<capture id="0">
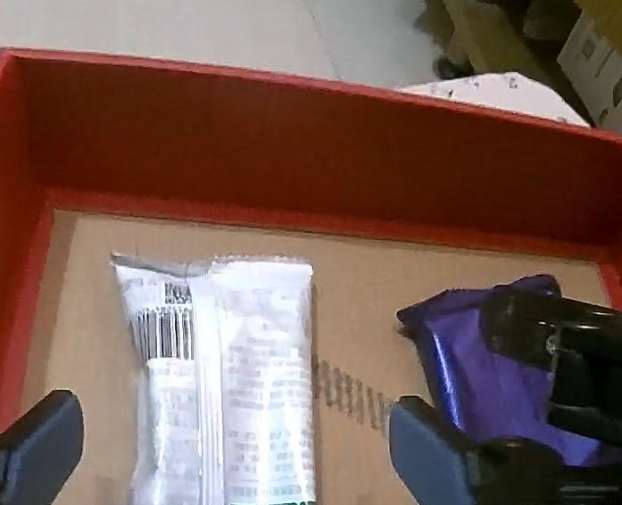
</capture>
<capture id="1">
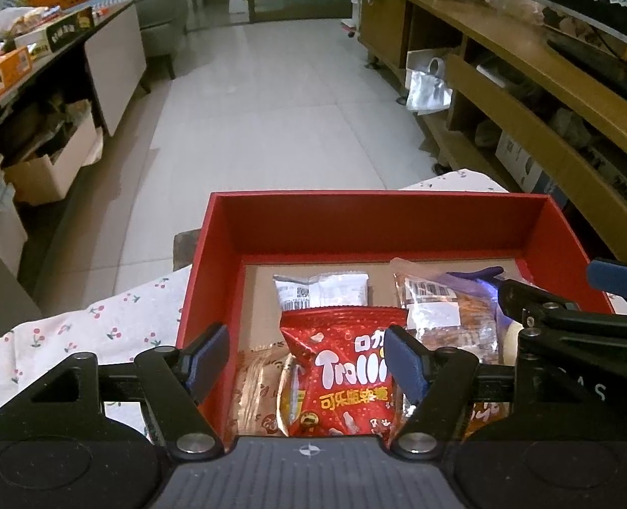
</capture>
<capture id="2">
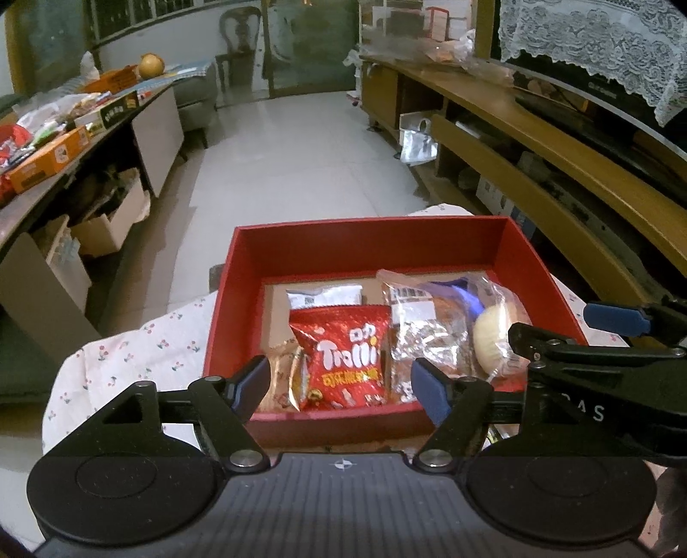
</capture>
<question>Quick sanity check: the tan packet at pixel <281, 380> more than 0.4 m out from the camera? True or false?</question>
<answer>false</answer>
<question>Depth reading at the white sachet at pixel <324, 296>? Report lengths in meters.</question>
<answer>Its depth is about 0.295 m.</answer>
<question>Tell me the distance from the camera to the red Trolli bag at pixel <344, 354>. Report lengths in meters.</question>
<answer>It's 0.239 m away.</answer>
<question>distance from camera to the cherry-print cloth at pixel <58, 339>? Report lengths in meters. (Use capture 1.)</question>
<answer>That's 0.252 m.</answer>
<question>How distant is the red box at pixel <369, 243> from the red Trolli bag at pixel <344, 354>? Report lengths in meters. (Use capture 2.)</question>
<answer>I'd say 0.125 m.</answer>
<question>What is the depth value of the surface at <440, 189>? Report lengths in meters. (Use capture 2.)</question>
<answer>Depth: 0.778 m.</answer>
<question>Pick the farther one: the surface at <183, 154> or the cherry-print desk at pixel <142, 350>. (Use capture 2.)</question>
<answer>The surface at <183, 154>, by depth.</answer>
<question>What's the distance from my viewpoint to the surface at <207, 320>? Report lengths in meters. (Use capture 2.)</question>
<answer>Depth: 0.301 m.</answer>
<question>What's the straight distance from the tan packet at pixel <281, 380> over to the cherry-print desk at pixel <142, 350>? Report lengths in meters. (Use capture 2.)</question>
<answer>That's roughly 0.156 m.</answer>
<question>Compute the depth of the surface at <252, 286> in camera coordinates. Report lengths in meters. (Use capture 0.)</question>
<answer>Estimated at 0.224 m.</answer>
